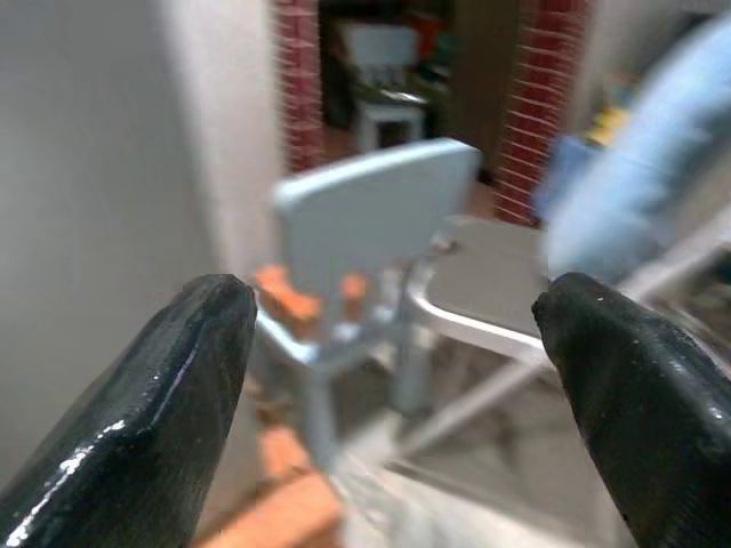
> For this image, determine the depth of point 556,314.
9.6 centimetres
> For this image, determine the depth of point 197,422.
7.1 centimetres
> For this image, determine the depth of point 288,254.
61.3 centimetres
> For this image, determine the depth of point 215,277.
9.0 centimetres
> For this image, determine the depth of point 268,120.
89.3 centimetres
